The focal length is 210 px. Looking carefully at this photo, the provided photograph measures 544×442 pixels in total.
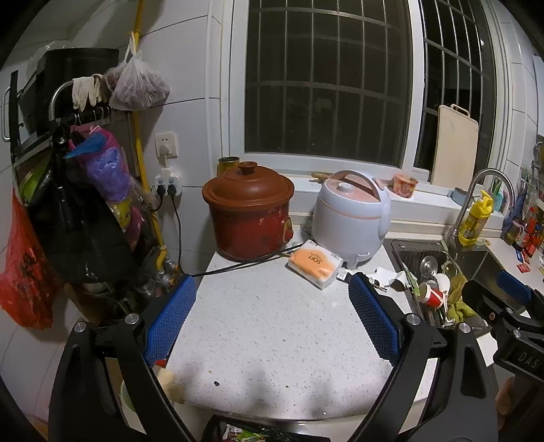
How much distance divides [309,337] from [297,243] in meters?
0.30

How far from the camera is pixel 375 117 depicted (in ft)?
2.48

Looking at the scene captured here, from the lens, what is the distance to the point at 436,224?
0.65 meters

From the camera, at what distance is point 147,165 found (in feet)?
2.10

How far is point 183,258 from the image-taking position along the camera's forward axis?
0.86 metres

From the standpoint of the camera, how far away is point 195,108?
54.2 cm

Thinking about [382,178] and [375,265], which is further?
[382,178]

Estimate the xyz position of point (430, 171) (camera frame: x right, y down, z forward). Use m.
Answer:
(0.697, -0.214, 0.713)

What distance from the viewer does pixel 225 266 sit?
0.53 m

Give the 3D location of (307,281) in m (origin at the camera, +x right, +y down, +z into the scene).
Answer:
(0.085, 0.148, 0.490)

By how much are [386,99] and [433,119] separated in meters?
0.27

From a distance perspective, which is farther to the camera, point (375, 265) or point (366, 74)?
point (366, 74)

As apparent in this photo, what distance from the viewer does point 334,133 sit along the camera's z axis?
82.4cm

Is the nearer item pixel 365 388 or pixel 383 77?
pixel 365 388

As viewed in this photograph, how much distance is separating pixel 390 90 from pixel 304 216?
0.69 meters

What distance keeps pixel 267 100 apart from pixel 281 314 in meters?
0.79

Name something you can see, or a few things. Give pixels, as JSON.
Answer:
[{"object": "trash bag", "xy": [244, 432]}]

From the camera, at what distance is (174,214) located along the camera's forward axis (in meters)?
0.74
